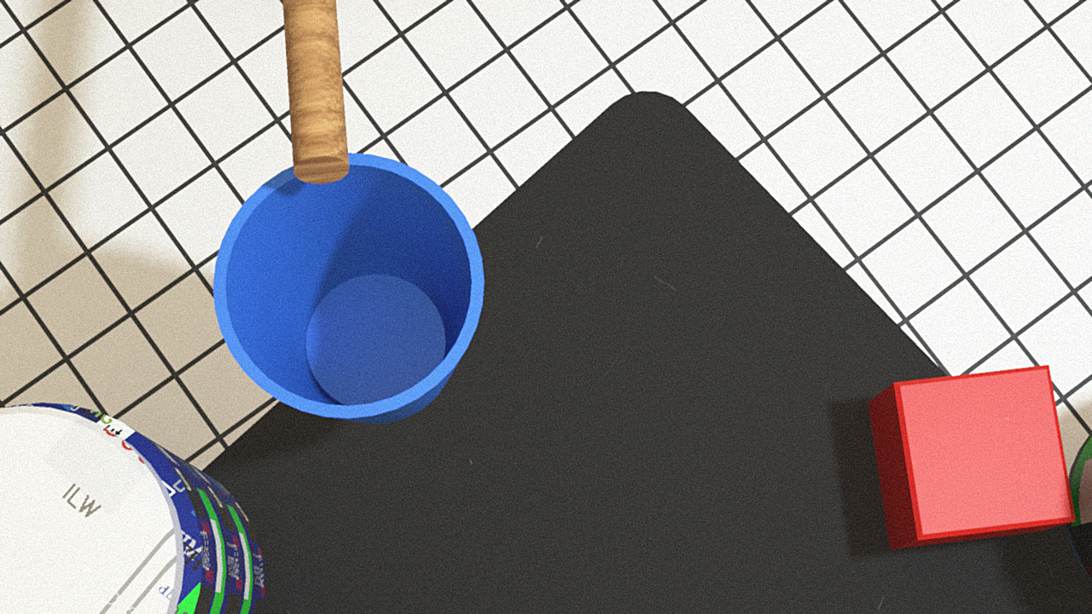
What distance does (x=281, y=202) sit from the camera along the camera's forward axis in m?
0.479

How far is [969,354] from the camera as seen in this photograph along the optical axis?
24.62 inches

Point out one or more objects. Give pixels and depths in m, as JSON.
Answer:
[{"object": "cube", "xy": [970, 457], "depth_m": 0.571}]

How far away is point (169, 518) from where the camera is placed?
1.538 ft

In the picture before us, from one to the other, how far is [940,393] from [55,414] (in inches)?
10.20

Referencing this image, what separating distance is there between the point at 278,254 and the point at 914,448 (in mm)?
200

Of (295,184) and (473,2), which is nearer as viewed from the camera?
(295,184)

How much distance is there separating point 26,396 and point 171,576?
17.6 cm

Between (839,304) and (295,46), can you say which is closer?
(295,46)

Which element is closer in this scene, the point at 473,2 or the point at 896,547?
the point at 896,547

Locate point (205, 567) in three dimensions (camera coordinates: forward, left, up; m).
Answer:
(0.490, 0.087, -0.066)

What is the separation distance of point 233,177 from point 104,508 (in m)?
0.190

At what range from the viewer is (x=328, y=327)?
1.811 feet

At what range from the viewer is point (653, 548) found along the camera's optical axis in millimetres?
612

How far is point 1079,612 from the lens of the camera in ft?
2.001

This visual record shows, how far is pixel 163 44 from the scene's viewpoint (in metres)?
0.642

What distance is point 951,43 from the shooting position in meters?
0.645

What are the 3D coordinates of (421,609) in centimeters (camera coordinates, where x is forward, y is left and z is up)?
(60.8, 3.9, -9.5)
